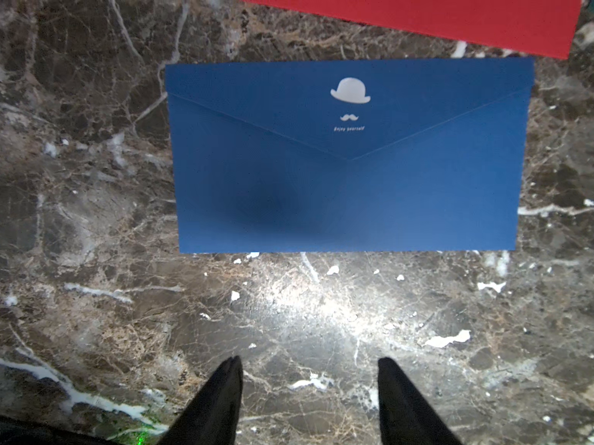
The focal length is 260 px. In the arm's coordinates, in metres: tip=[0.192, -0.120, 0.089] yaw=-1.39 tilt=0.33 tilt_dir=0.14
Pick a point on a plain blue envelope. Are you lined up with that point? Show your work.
Plain blue envelope: at (328, 155)
Spot straight below the gripper: (301, 284)
Gap right in the picture ~ 0.018 m
Gap up in the picture ~ 0.080 m
Picture right, in the arm's axes = (cos(yaw), sin(yaw)) = (cos(-1.39), sin(-1.39)) = (0.180, -0.984)
Picture up, in the arm's axes = (-sin(yaw), cos(yaw)) = (0.984, 0.180)
Move = gap right * picture right + gap up * picture up = 0.018 * (0.180, -0.984) + 0.080 * (0.984, 0.180) = (0.082, -0.003) m
Target = tip + move = (0.192, -0.120) + (0.082, -0.003) = (0.274, -0.123) m
Distance to move = sqrt(0.082**2 + (-0.003)**2) = 0.082 m
Lined up (within 0.02 m)? 0.082 >= 0.02, so no
